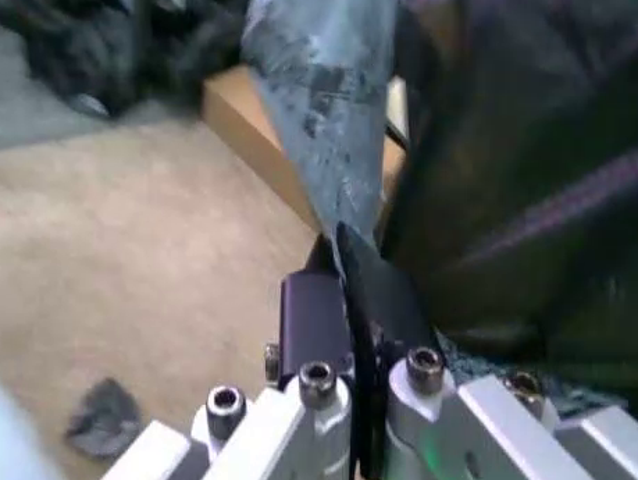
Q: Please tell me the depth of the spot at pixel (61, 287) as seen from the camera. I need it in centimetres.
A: 49.9 centimetres.
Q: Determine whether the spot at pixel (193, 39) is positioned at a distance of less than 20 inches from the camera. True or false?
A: False.
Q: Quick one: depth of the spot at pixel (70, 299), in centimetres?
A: 49.4 centimetres.
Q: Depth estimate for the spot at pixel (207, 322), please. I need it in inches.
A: 20.8 inches.
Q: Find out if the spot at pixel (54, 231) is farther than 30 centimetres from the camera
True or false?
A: True.
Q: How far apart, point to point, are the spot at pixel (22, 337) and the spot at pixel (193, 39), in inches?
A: 16.7 inches.
